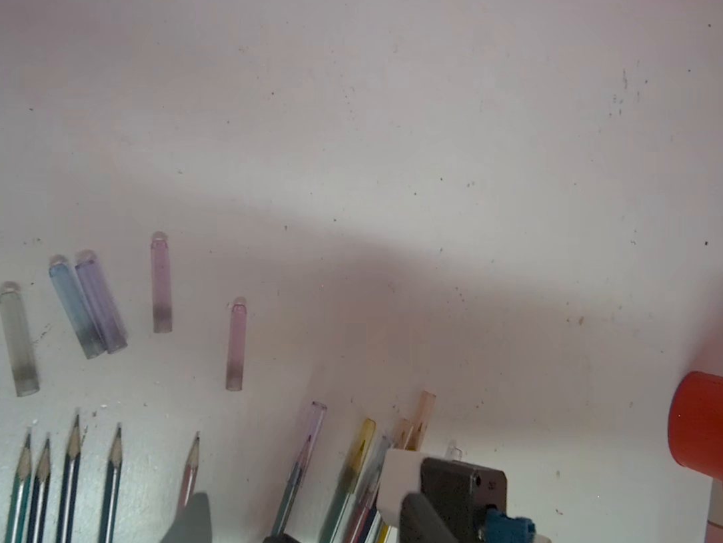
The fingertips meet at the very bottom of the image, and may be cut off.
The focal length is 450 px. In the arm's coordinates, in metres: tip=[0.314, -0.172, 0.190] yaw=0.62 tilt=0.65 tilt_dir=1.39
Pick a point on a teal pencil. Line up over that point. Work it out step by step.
Teal pencil: pixel (20, 493)
Spot straight below the gripper: (155, 355)
Gap right in the picture ≈ -0.066 m
Gap up in the picture ≈ -0.058 m
Picture right, in the arm's axes = (cos(yaw), sin(yaw)) = (cos(0.62), sin(0.62)) = (0.814, 0.581)
Picture up, in the arm's axes = (-sin(yaw), cos(yaw)) = (-0.581, 0.814)
Move = gap right × picture right + gap up × picture up = -0.066 × (0.814, 0.581) + (-0.058) × (-0.581, 0.814) = (-0.020, -0.086) m
Goal = tip + move = (0.314, -0.172) + (-0.020, -0.086) = (0.294, -0.258) m
Distance to move = √((-0.020)² + (-0.086)²) = 0.088 m
Already lined up (within 0.02 m)? 0.088 ≥ 0.02, so no
